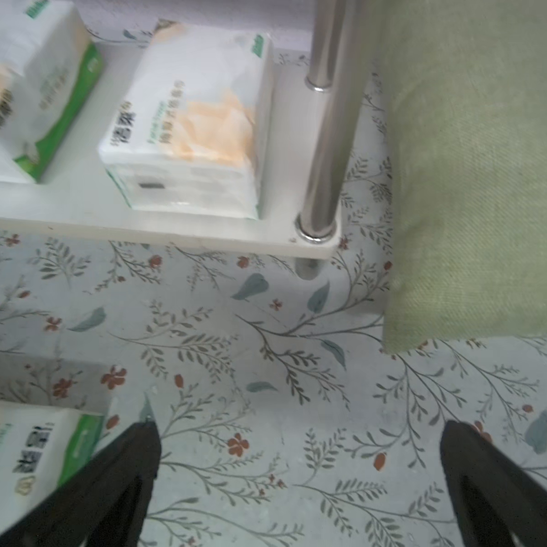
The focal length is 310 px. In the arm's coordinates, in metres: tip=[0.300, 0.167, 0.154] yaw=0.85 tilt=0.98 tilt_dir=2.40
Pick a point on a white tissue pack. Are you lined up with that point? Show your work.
White tissue pack: at (183, 145)
Spot straight below the gripper: (292, 451)
Error right in the image ≈ -0.068 m
Error up in the image ≈ 0.139 m
Image right, in the arm's axes = (cos(yaw), sin(yaw)) = (cos(0.85), sin(0.85)) = (0.660, 0.751)
Image up, in the arm's axes = (-sin(yaw), cos(yaw)) = (-0.751, 0.660)
Move = error right · image right + error up · image up = -0.068 · (0.660, 0.751) + 0.139 · (-0.751, 0.660) = (-0.149, 0.041) m
New position = tip + move = (0.300, 0.167) + (-0.149, 0.041) = (0.151, 0.208) m
Length of the move = √((-0.149)² + 0.041²) = 0.155 m
Lined up (within 0.02 m)? 0.155 ≥ 0.02, so no
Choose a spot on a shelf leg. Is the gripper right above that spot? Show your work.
Shelf leg: at (359, 29)
Spot straight below the gripper: (292, 451)
Error right in the image ≈ 0.020 m
Error up in the image ≈ 0.128 m
Image right, in the arm's axes = (cos(yaw), sin(yaw)) = (cos(0.85), sin(0.85)) = (0.660, 0.751)
Image up, in the arm's axes = (-sin(yaw), cos(yaw)) = (-0.751, 0.660)
Move = error right · image right + error up · image up = 0.020 · (0.660, 0.751) + 0.128 · (-0.751, 0.660) = (-0.083, 0.100) m
New position = tip + move = (0.300, 0.167) + (-0.083, 0.100) = (0.217, 0.267) m
Length of the move = √((-0.083)² + 0.100²) = 0.130 m
Lined up (within 0.02 m)? 0.130 ≥ 0.02, so no
